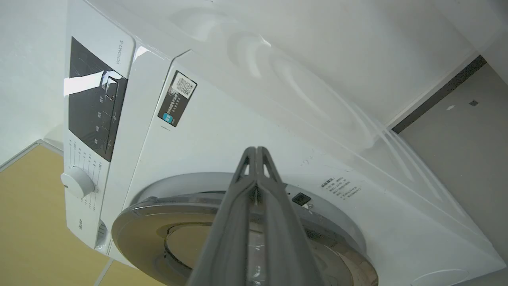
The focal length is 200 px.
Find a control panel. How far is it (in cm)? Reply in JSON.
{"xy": [95, 107], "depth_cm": 24.9}
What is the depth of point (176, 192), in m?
0.280
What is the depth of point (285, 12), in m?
0.594
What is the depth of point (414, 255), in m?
0.341
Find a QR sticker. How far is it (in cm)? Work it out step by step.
Pixel: (177, 98)
Edges: (166, 93), (187, 104)
Size in pixels = √((187 - 166)² + (104 - 93)²) = 24 px
Physical size ≈ 2.6 cm
Distance = focal length · physical size / size in pixels = 200 · 2.6 / 24 = 21.7 cm
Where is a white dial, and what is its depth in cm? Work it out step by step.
Pixel: (77, 182)
Edges: (68, 170), (87, 194)
Size in pixels = √((87 - 68)² + (194 - 170)²) = 31 px
Physical size ≈ 5.2 cm
Distance = focal length · physical size / size in pixels = 200 · 5.2 / 31 = 33.5 cm
